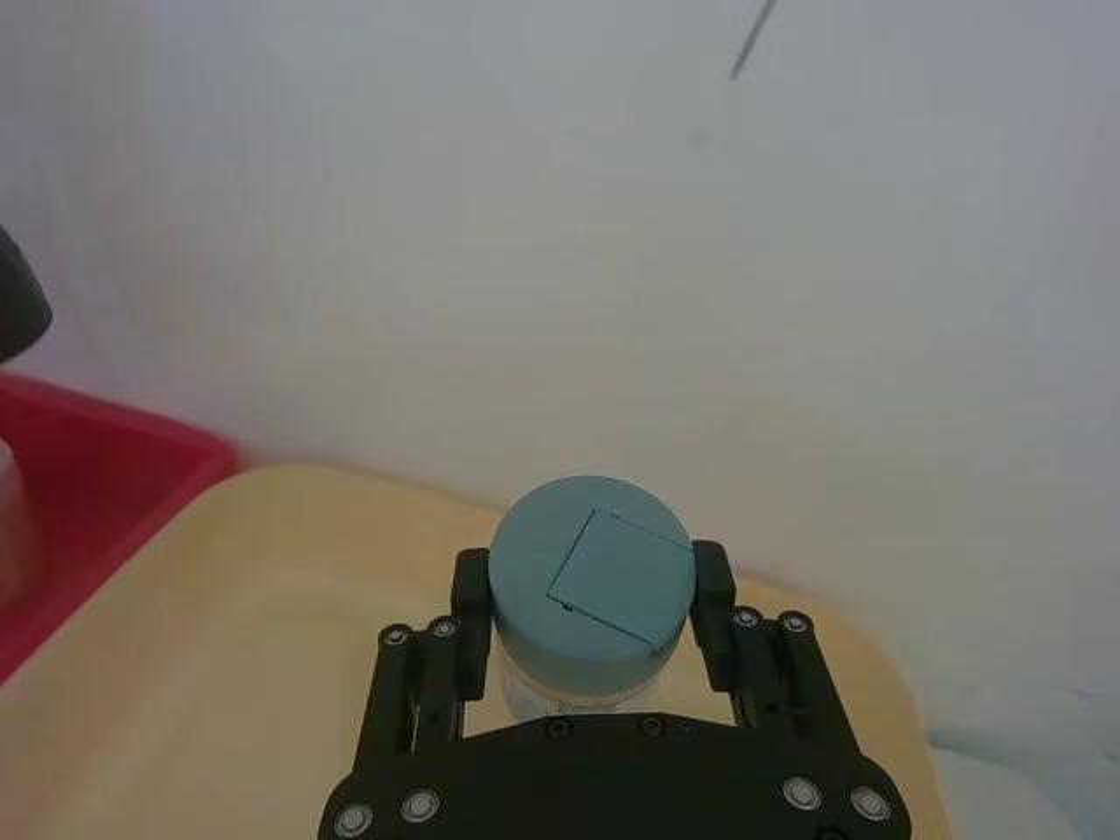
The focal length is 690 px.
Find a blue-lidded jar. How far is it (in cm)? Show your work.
Position in the image: (587, 585)
Endpoints: (492, 592), (693, 592)
Span in the image = 693 - 492 = 201 px
Physical span ≈ 4.6 cm
Depth = focal length × physical span / span in the image = 690 × 4.6 / 201 = 15.8 cm
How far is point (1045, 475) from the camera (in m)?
0.307
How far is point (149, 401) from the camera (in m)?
0.395
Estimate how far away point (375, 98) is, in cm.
27.9
